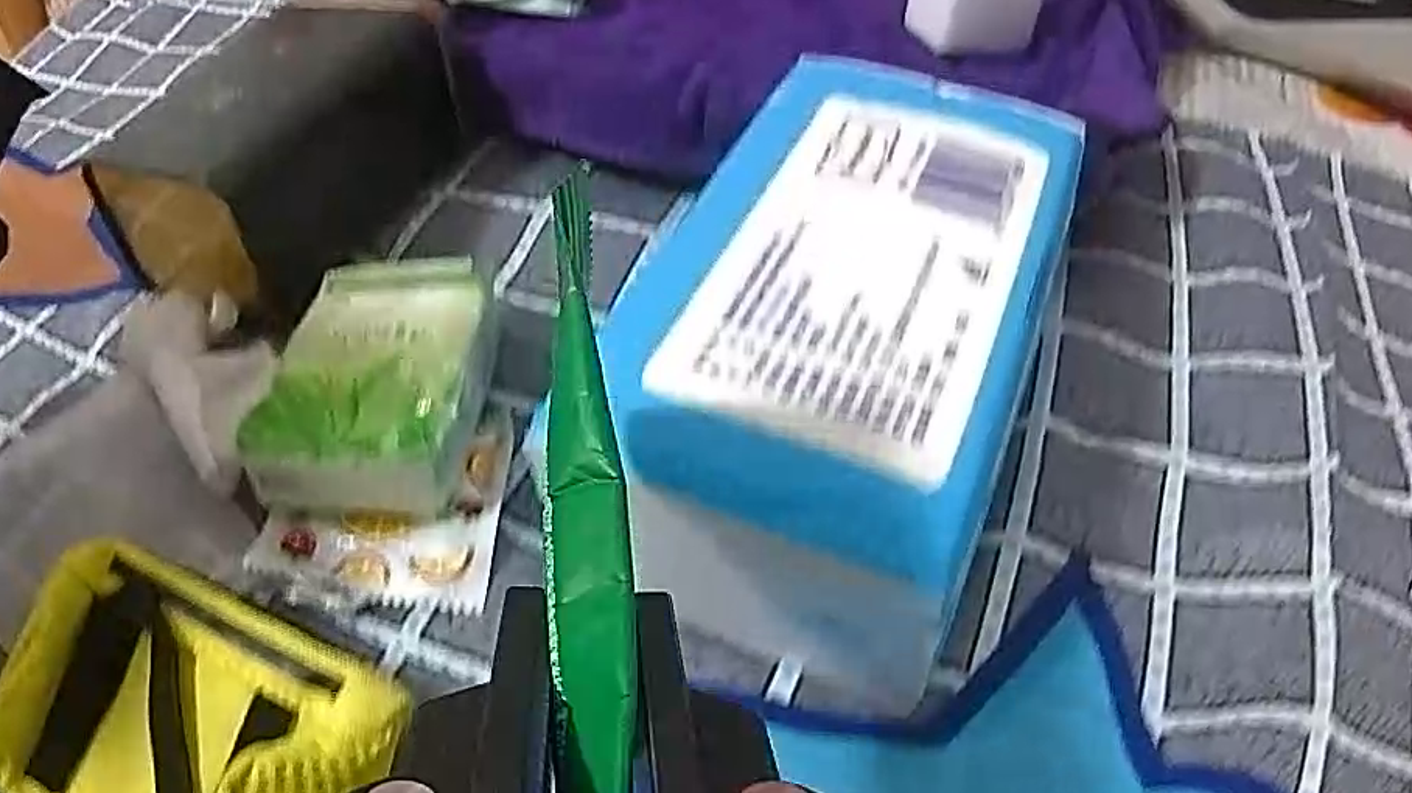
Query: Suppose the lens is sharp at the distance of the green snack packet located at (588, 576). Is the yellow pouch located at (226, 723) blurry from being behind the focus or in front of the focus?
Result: Behind the focus
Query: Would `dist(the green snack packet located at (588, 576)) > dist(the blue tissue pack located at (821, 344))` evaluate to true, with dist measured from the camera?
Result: No
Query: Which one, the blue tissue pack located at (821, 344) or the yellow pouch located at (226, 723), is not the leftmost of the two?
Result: The blue tissue pack
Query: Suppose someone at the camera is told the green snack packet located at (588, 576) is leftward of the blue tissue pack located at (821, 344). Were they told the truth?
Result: Yes
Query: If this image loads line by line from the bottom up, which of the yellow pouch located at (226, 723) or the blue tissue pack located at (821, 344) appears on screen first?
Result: The yellow pouch
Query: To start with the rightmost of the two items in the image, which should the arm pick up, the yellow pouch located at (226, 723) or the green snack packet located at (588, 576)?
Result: The green snack packet
